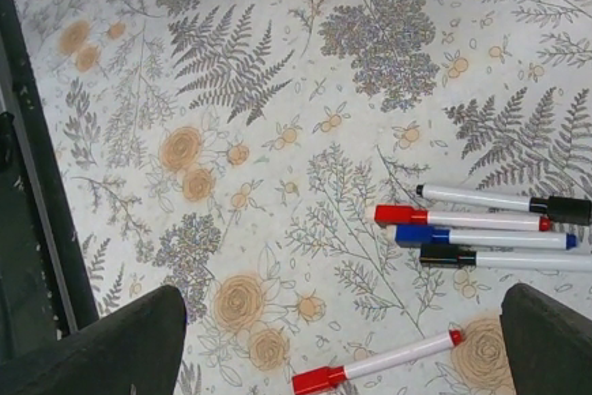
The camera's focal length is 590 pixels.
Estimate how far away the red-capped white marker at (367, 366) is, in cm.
35.5
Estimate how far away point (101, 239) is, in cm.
47.3
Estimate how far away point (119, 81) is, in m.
0.535
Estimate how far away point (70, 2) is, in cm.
60.9
